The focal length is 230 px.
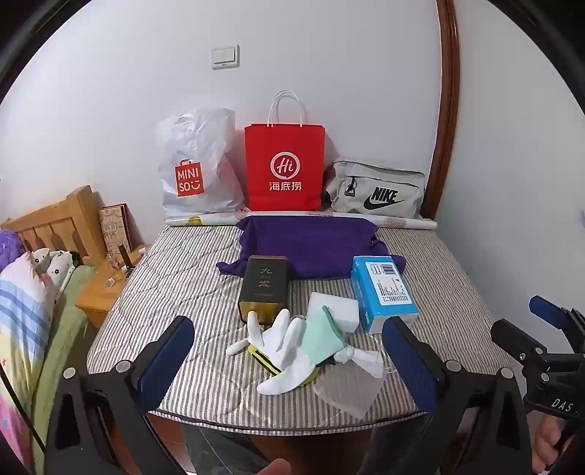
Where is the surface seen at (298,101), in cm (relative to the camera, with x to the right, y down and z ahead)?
(3.0, -49.2, 60.2)

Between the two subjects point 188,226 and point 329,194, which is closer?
point 188,226

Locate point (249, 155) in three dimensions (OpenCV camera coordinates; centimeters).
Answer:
(-11.6, -28.5, 59.9)

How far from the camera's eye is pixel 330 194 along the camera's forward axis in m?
0.695

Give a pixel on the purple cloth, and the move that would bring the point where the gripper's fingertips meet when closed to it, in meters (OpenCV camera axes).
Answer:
[311,244], offset (0.057, -0.057, 0.442)

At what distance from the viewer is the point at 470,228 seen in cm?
59.7

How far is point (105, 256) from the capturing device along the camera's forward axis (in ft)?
2.548

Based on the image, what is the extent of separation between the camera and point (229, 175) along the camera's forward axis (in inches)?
24.28

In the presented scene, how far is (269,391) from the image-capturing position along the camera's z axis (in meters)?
0.272

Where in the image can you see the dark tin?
[263,288]

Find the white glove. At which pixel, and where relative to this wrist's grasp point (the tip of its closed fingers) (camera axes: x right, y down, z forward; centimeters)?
(281, 350), offset (-1.0, 10.3, 16.8)

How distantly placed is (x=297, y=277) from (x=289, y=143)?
37.8cm

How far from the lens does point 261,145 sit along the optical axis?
58.3 centimetres

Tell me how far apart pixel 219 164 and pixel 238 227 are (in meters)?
0.185

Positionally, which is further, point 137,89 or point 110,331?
point 137,89

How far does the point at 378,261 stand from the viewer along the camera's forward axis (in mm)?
438

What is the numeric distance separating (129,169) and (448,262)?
1155 mm

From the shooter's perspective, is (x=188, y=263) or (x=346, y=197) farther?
(x=346, y=197)

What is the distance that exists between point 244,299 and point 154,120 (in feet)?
2.344

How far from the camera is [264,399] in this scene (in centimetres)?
27.4
